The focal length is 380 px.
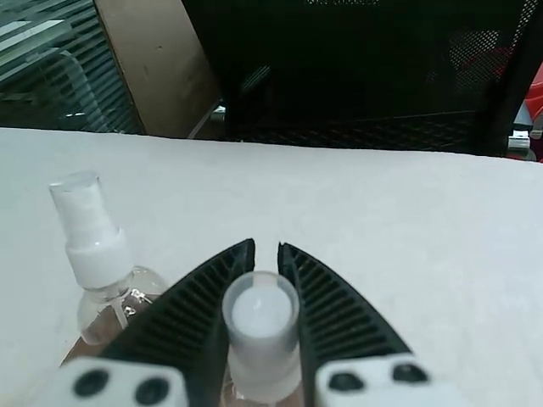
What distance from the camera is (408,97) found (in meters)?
0.54

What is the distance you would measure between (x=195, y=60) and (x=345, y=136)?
771mm

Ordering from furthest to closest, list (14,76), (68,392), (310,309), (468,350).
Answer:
(14,76) > (468,350) > (310,309) > (68,392)

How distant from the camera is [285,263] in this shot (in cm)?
12.7

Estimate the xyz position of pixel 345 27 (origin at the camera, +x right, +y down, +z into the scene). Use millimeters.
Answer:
(98, -216, 486)

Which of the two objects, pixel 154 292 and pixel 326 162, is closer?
pixel 154 292

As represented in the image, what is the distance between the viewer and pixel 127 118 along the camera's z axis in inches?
40.83

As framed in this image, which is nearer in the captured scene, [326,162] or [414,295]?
[414,295]

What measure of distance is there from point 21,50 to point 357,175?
2.647ft

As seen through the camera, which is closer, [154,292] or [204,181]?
[154,292]

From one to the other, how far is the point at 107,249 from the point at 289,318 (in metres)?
0.08

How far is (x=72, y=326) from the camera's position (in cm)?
27.5

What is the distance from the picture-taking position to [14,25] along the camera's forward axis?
79.3 centimetres

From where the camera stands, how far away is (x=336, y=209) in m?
0.34

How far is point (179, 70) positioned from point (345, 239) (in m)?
0.97

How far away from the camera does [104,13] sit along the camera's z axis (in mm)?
871

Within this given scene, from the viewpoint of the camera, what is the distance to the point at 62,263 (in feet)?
1.06

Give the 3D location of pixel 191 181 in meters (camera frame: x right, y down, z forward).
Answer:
(-0.077, -0.019, 0.389)

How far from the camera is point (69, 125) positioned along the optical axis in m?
0.94

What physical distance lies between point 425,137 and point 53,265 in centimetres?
50.4

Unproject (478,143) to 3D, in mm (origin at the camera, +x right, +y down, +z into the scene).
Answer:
(310, -82, 569)

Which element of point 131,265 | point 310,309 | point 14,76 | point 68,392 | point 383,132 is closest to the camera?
point 68,392

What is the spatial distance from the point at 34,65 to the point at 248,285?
0.94 meters
